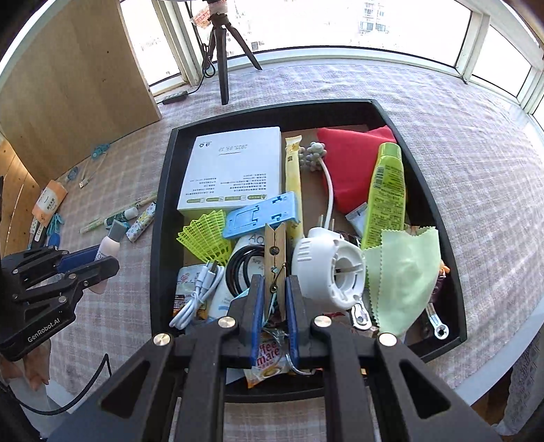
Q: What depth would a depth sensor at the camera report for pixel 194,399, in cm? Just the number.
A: 4.1
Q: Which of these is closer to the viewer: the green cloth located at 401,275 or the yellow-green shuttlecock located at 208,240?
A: green cloth
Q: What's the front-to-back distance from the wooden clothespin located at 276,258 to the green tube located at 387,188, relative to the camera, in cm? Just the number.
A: 5.3
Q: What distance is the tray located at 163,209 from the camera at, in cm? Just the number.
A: 22.2
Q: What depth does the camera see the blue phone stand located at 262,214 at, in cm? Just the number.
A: 20.1
